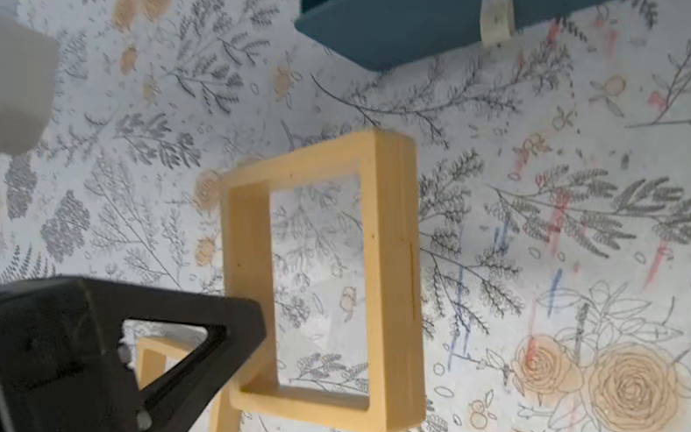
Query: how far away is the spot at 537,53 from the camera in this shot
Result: 29.4 cm
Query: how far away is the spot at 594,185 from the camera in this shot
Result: 26.6 cm
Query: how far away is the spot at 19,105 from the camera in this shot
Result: 18.5 cm
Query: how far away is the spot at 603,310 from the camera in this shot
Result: 25.3 cm
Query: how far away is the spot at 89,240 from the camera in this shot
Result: 51.2 cm
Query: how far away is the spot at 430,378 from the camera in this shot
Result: 30.1 cm
